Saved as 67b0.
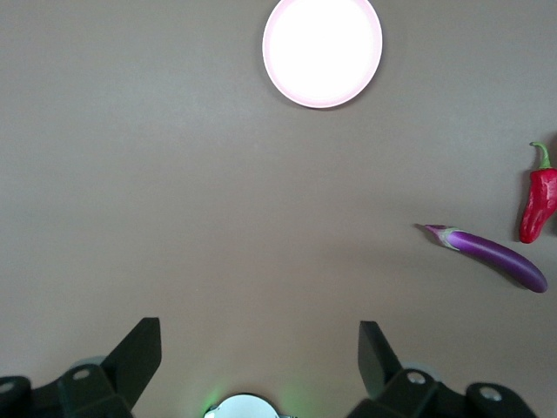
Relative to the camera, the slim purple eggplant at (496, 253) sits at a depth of 59 centimeters.
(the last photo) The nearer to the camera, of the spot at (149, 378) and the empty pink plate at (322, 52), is the spot at (149, 378).
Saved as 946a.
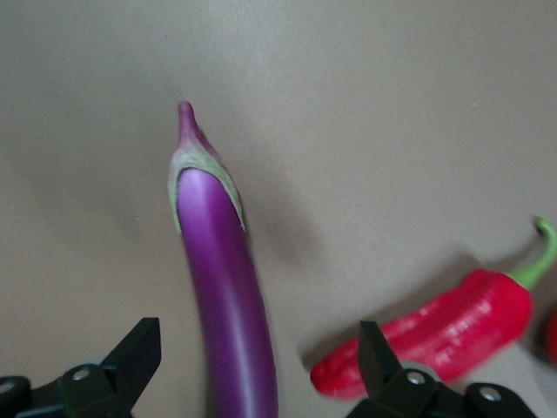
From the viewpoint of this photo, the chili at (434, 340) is 19 centimeters away.
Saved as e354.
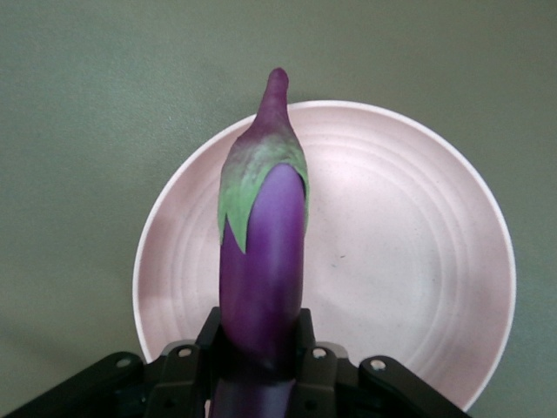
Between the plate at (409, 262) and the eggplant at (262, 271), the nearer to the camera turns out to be the eggplant.
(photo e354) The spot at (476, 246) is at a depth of 18 centimeters.
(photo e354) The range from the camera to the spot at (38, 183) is 19 centimeters.
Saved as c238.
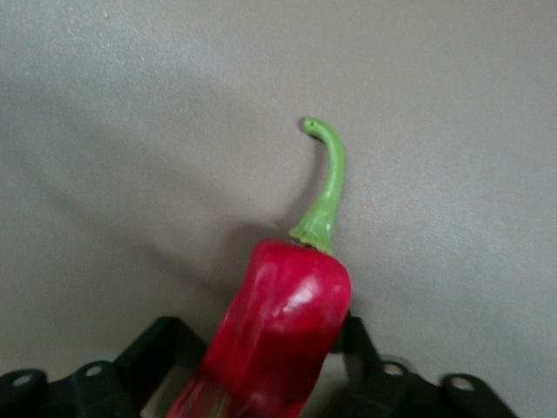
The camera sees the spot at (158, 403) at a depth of 14 centimeters.
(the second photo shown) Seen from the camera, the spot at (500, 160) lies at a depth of 21 centimeters.
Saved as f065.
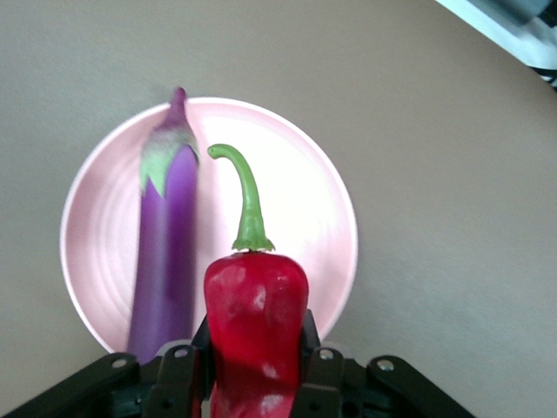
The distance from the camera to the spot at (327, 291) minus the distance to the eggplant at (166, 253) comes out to 4 centimeters.
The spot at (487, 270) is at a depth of 27 centimeters.
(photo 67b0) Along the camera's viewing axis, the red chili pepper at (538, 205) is 58 centimeters out.
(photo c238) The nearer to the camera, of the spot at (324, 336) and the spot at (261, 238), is the spot at (324, 336).
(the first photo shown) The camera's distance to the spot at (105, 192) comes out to 66 centimeters.
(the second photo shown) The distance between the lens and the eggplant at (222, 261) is 18 centimeters.
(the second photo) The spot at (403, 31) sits 21 centimeters from the camera.
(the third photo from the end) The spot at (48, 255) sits 20 centimeters from the camera.
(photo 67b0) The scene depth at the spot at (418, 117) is 59 centimeters.
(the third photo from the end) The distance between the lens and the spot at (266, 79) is 19 centimeters.
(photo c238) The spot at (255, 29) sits 13 centimeters from the camera.
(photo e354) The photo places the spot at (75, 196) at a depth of 19 centimeters.
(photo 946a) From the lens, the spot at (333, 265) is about 21 centimeters away.
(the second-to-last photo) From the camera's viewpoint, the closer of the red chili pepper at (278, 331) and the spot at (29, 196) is the red chili pepper at (278, 331).
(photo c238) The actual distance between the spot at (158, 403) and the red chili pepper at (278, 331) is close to 8 centimeters.
